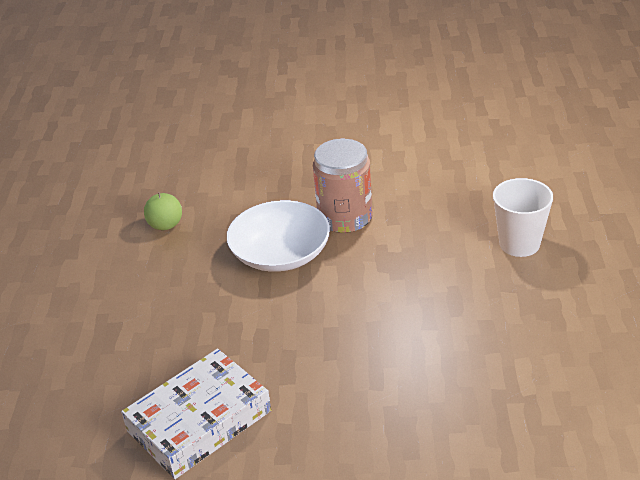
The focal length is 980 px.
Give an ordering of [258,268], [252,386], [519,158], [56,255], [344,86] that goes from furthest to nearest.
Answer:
1. [344,86]
2. [519,158]
3. [56,255]
4. [258,268]
5. [252,386]

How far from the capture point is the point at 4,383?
136.1cm

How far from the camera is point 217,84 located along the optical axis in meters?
1.959

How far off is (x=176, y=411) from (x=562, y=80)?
41.00 inches

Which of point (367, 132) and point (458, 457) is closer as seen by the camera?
point (458, 457)

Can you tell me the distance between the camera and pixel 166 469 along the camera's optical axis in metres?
1.218

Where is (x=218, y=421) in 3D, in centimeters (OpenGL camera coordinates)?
(-12.7, -22.7, -122.6)

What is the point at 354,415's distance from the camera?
1.269 m

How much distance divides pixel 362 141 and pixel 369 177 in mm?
250

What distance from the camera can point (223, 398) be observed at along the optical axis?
4.116 feet

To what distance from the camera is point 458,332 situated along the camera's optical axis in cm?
137.2

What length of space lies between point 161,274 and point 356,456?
469mm

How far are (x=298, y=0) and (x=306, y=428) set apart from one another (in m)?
1.247

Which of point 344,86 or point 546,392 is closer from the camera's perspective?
point 546,392

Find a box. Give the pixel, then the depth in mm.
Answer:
(196, 412), 1240 mm

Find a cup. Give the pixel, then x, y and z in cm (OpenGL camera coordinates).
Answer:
(521, 226), at (29.5, 2.0, -143.9)

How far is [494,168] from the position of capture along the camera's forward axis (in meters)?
1.668

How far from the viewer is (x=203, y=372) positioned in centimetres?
129.3

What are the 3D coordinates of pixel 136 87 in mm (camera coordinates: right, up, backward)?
(-369, 307, -1974)
